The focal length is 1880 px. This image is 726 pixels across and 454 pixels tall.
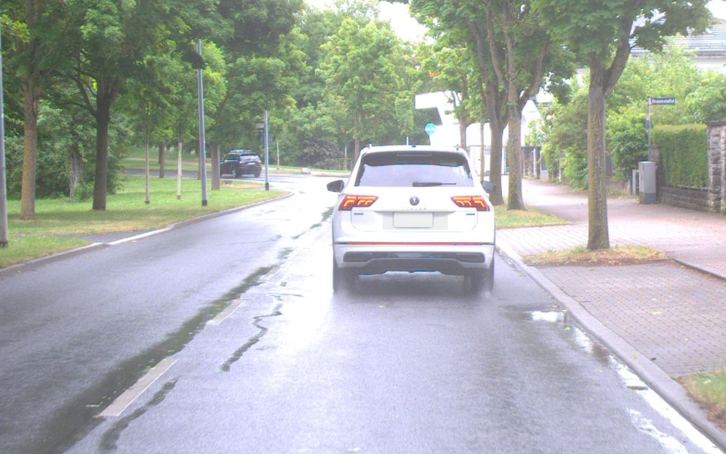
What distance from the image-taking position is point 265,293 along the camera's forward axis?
20.8 meters

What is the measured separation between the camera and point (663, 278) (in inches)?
886

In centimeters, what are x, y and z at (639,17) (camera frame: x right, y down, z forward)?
(377, -283, 2545)

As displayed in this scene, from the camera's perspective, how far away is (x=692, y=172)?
49683mm

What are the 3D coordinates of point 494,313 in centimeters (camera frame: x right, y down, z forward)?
(128, 83, 1823)

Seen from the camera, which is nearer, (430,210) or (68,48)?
(430,210)

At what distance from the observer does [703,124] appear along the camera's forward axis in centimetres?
5231

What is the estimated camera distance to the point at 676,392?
1217cm

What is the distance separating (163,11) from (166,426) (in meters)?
30.6

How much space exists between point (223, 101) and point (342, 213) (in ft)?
161

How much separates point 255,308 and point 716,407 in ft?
27.5

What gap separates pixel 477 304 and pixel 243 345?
4910 millimetres

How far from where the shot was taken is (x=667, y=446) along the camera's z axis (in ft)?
33.1

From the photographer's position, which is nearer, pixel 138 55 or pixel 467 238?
pixel 467 238

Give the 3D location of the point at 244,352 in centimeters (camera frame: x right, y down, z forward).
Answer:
(-91, 96, 1460)

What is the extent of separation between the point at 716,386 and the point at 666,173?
40.5m

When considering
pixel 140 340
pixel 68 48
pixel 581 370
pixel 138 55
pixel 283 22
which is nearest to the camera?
pixel 581 370

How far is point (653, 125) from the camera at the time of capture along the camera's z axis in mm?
58537

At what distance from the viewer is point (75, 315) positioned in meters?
17.9

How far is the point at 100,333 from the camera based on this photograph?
631 inches

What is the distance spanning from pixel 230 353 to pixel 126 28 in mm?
24080

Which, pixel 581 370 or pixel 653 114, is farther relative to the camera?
pixel 653 114

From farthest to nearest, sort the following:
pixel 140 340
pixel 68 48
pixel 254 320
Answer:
1. pixel 68 48
2. pixel 254 320
3. pixel 140 340
